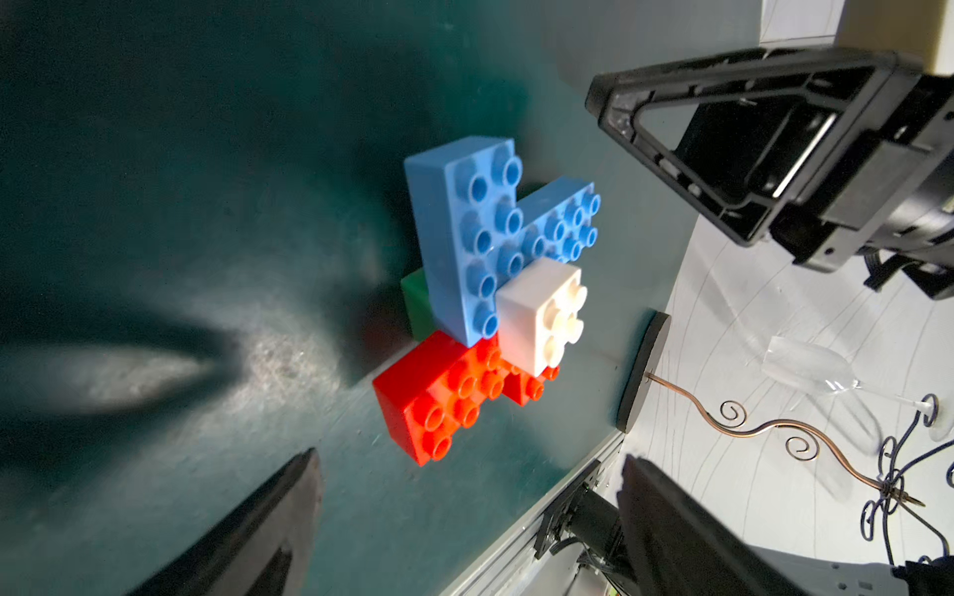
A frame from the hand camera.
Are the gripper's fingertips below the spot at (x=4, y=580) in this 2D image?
No.
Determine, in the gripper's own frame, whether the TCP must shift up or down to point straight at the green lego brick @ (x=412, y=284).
Go up.
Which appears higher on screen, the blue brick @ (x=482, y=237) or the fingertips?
In the image, the blue brick @ (x=482, y=237) appears higher than the fingertips.
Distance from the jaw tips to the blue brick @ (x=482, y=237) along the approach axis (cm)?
Close to 4.4 cm.
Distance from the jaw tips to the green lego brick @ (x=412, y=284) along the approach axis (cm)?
Close to 6.0 cm.
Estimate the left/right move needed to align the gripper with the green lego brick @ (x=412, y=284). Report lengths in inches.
My estimate is 1.0 in left.
